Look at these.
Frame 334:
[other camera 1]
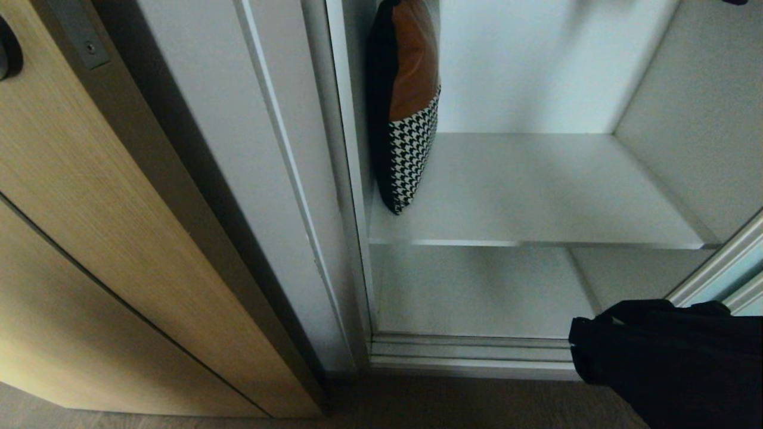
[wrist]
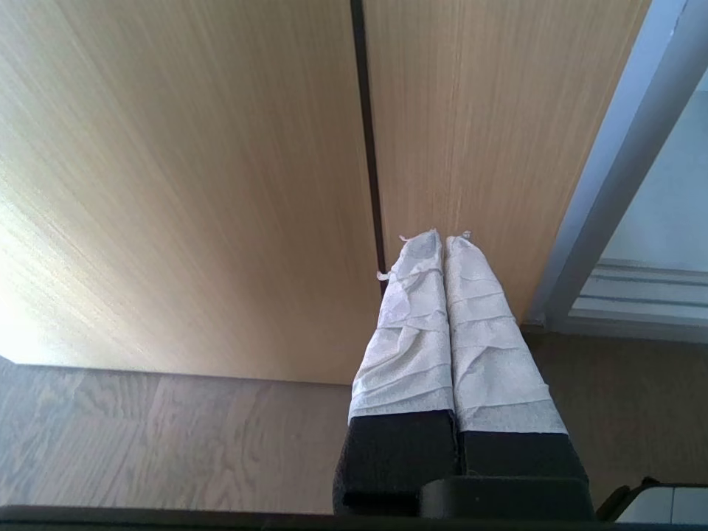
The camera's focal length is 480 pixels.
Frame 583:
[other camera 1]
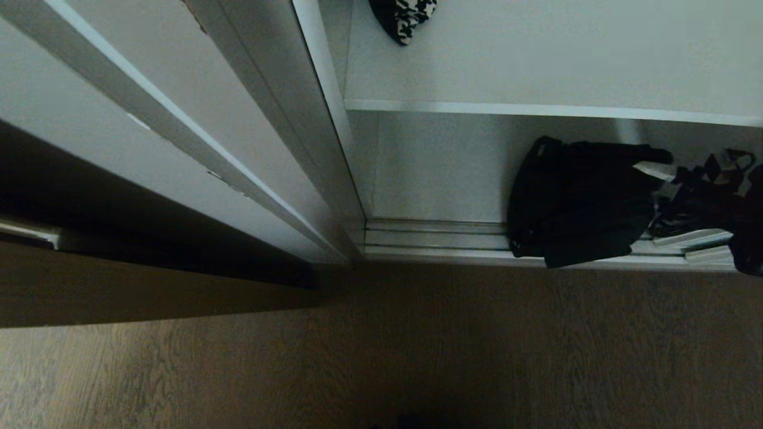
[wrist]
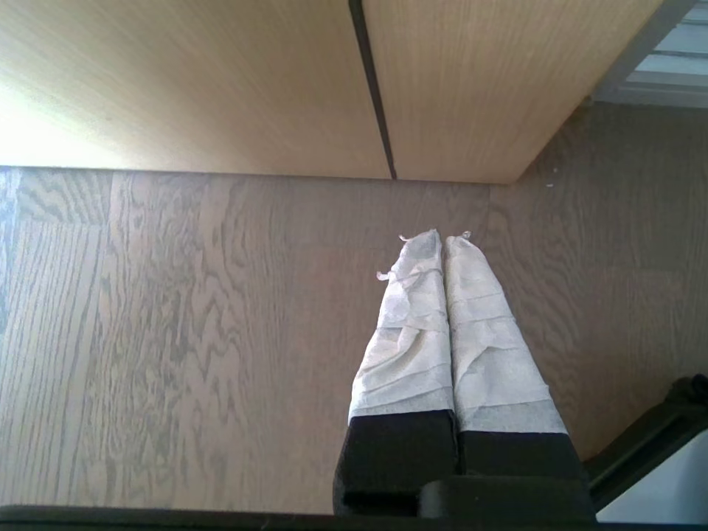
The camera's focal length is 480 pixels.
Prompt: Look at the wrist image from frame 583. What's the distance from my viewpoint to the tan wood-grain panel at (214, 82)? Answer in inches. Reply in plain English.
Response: About 14.7 in.

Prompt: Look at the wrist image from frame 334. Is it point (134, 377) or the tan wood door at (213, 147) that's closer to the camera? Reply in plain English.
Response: The tan wood door at (213, 147).

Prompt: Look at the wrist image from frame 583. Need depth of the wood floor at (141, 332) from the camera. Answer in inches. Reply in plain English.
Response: The wood floor at (141, 332) sits about 26.1 in away.

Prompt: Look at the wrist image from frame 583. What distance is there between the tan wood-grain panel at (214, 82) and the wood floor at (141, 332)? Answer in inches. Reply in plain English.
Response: Close to 16.1 in.

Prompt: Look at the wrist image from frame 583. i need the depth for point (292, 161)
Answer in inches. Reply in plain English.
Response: 22.4 in from the camera.

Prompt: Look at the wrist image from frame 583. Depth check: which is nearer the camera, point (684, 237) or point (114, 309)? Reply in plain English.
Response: Looks like point (684, 237).

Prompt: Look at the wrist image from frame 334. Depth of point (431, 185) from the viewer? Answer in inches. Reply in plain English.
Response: Somewhere near 14.6 in.

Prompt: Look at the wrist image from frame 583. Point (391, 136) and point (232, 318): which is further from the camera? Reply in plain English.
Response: Point (232, 318) is farther.

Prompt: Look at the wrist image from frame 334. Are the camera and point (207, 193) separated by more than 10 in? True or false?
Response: True.

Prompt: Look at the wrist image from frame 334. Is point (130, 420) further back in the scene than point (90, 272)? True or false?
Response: True.

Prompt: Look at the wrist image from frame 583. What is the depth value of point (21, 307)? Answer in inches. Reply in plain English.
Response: That's 27.1 in.

